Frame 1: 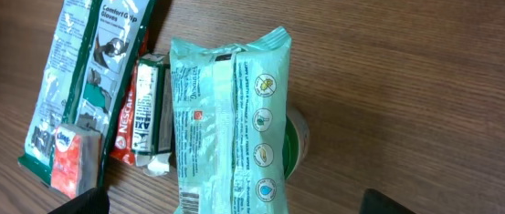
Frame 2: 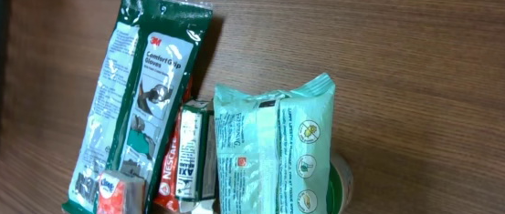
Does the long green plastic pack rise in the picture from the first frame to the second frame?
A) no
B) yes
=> A
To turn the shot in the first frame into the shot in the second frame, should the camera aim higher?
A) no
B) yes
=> B
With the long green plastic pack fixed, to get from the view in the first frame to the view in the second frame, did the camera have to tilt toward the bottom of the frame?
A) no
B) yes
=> A
